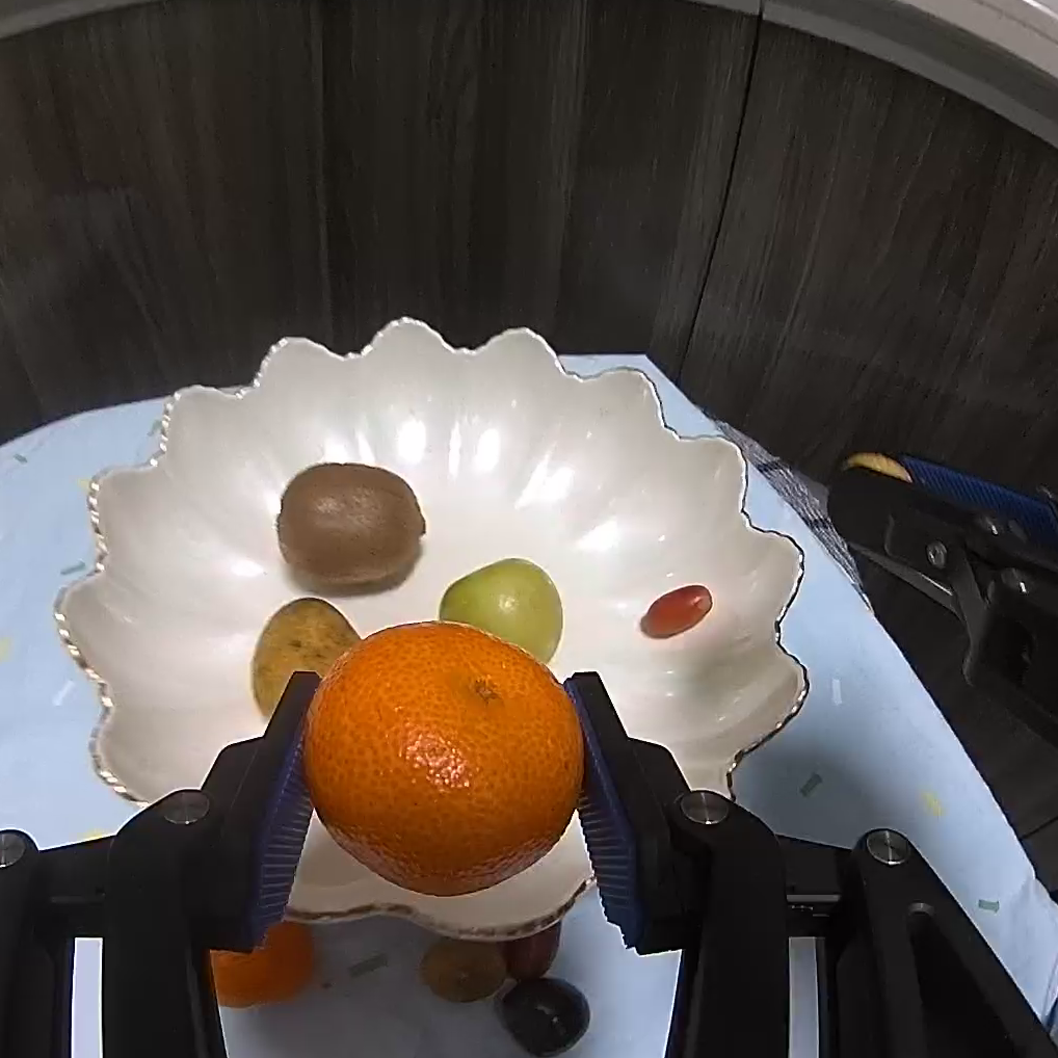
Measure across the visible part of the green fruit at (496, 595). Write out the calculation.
Real size ≈ 4.3 cm
Opposite edges: (458, 579), (564, 624)
Size in the image = sqrt((564 - 458)^2 + (624 - 579)^2) = 115 px
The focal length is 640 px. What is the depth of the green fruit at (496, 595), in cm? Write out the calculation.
Depth = focal length * real size / size in the image = 640 * 4.3 / 115 = 23.9 cm
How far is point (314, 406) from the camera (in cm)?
31.5
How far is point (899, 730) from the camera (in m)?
0.235
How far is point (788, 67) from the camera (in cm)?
26.5
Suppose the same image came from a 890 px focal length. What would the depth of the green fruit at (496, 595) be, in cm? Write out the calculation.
Depth = focal length * real size / size in the image = 890 * 4.3 / 115 = 33.3 cm
